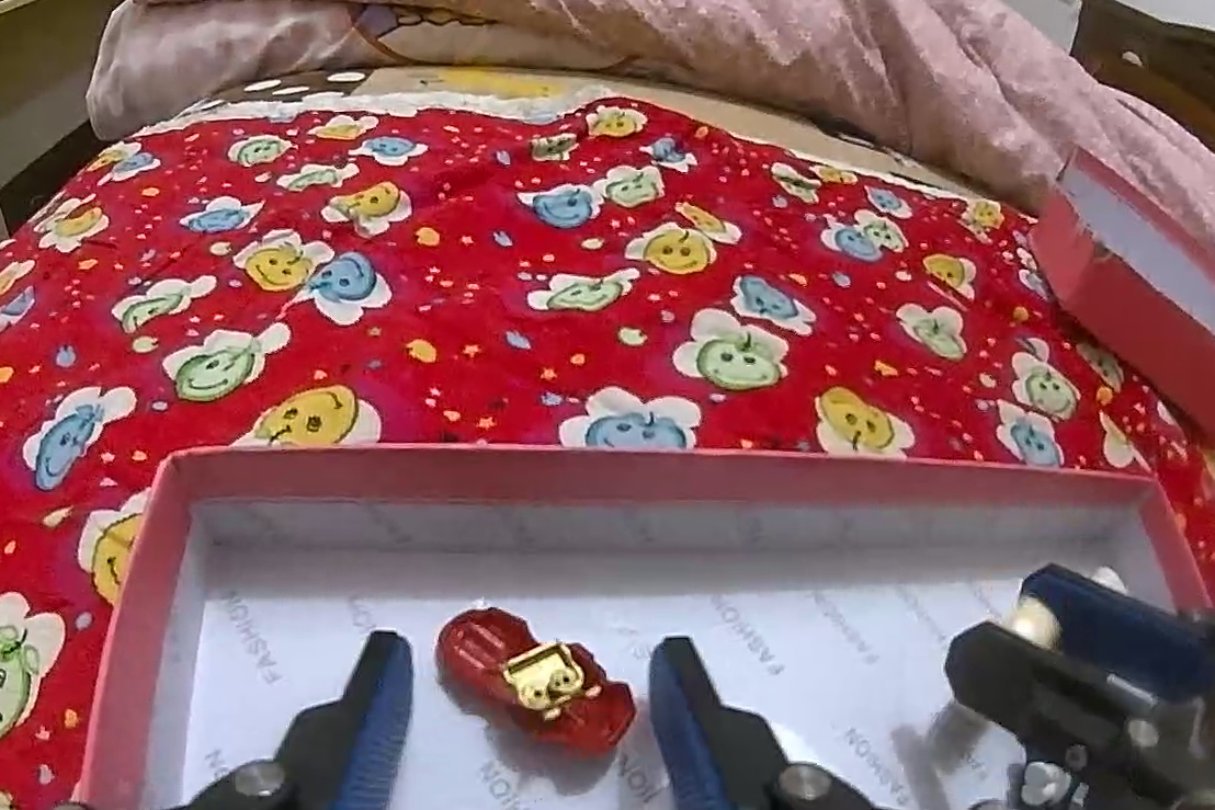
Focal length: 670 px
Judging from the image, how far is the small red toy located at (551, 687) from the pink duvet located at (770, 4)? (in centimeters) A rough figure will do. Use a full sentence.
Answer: In the real scene, the small red toy located at (551, 687) and the pink duvet located at (770, 4) are separated by 61 cm, point to point.
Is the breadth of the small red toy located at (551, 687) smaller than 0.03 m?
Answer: yes
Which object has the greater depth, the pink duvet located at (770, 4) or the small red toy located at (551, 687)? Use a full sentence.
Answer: Of the two, the pink duvet located at (770, 4) and the small red toy located at (551, 687), the farther is the pink duvet.
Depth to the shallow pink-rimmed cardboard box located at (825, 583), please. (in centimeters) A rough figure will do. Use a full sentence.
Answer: Measured from the camera, the shallow pink-rimmed cardboard box located at (825, 583) is 15 cm away.
